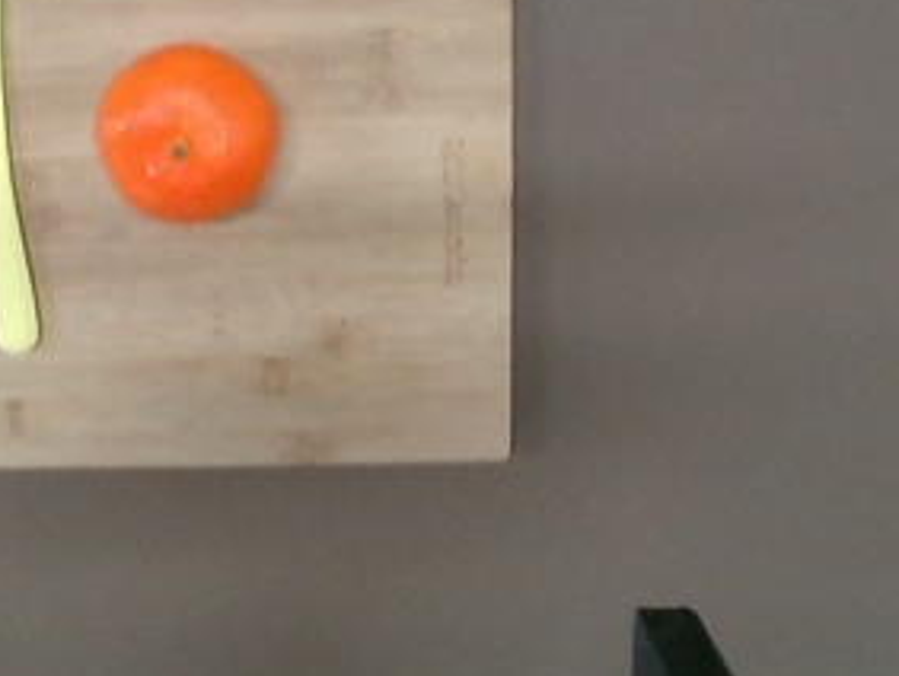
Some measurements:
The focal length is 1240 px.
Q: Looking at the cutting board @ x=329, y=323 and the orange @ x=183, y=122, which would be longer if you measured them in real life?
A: The cutting board.
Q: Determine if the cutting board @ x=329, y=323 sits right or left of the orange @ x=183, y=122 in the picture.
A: Right.
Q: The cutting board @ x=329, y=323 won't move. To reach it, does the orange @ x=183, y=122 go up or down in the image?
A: Down.
